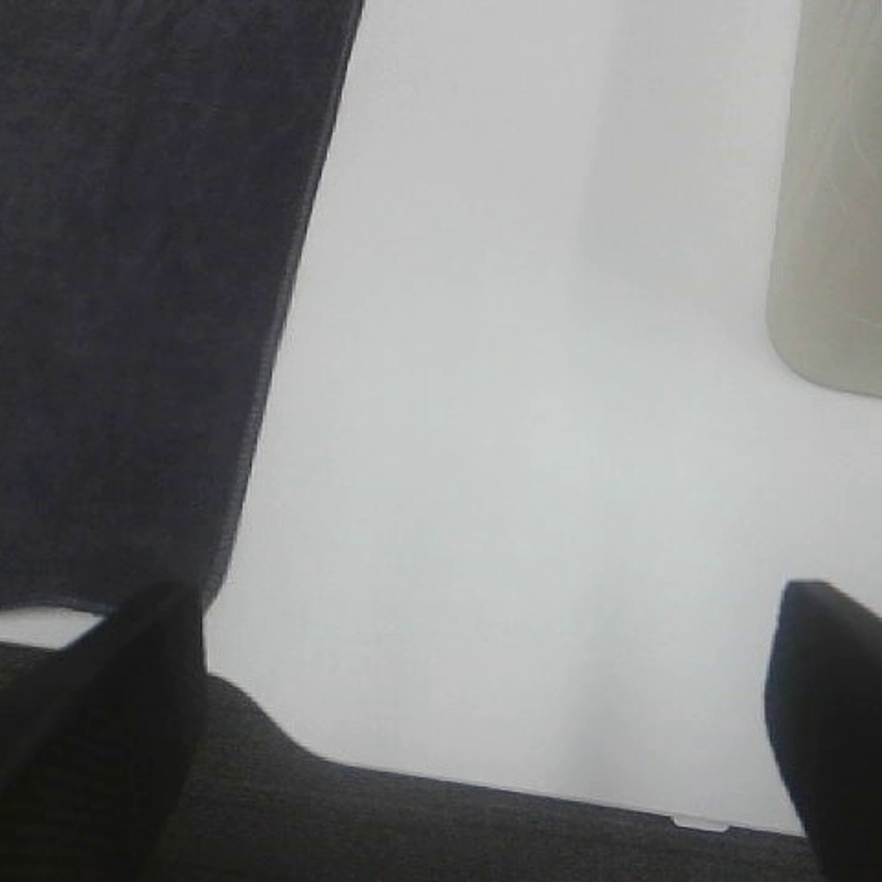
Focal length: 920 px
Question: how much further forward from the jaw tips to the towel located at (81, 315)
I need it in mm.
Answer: 292 millimeters

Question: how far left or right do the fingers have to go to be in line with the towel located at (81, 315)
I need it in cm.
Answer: 17.0 centimeters to the left

